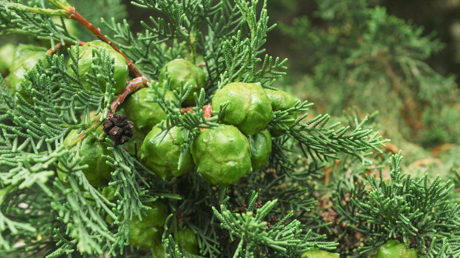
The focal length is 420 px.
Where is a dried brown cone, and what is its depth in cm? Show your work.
Location: (118, 128)
Edge pixels: (107, 115), (128, 140)
Span in the image = √((128 − 107)² + (140 − 115)²) = 33 px
Actual span ≈ 1.5 cm
Depth = focal length × actual span ÷ span in the image = 420 × 1.5 ÷ 33 = 19.1 cm
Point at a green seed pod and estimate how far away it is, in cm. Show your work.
Location: (222, 155)
Edge pixels: (200, 133), (243, 175)
Span in the image = √((243 − 200)² + (175 − 133)²) = 60 px
Actual span ≈ 2.6 cm
Depth = focal length × actual span ÷ span in the image = 420 × 2.6 ÷ 60 = 18.2 cm
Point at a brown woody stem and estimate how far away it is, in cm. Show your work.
Location: (102, 38)
Edge pixels: (66, 9), (142, 75)
Span in the image = √((142 − 66)² + (75 − 9)²) = 101 px
Actual span ≈ 5.3 cm
Depth = focal length × actual span ÷ span in the image = 420 × 5.3 ÷ 101 = 22.0 cm
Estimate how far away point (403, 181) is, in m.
0.219
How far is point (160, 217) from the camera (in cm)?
21.9
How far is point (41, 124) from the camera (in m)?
0.189
